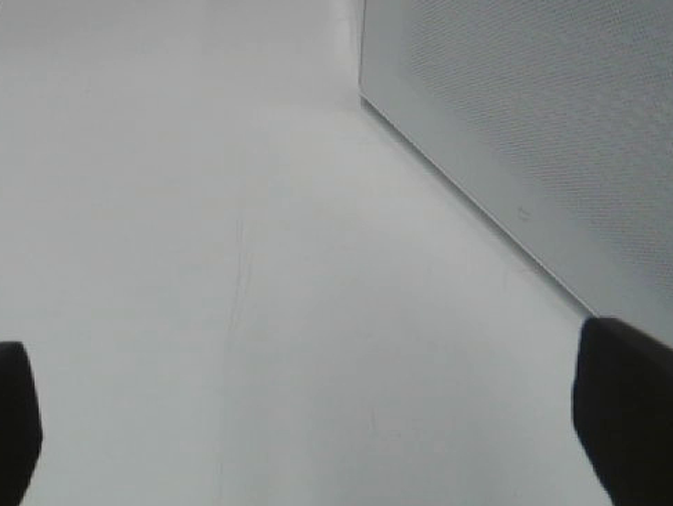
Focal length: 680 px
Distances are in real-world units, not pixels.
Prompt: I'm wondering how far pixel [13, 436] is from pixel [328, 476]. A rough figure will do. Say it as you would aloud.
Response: twenty-seven centimetres

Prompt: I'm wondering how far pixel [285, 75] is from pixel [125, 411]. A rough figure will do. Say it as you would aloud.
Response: thirty-one centimetres

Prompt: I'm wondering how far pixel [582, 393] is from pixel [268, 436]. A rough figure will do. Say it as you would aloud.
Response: twenty-eight centimetres

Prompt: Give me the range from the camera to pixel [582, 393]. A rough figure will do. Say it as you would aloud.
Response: twelve centimetres

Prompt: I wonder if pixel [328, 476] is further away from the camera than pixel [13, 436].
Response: yep

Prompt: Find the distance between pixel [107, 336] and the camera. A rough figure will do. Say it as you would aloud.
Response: forty-one centimetres

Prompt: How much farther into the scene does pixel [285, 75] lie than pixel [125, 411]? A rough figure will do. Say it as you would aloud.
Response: eighteen centimetres

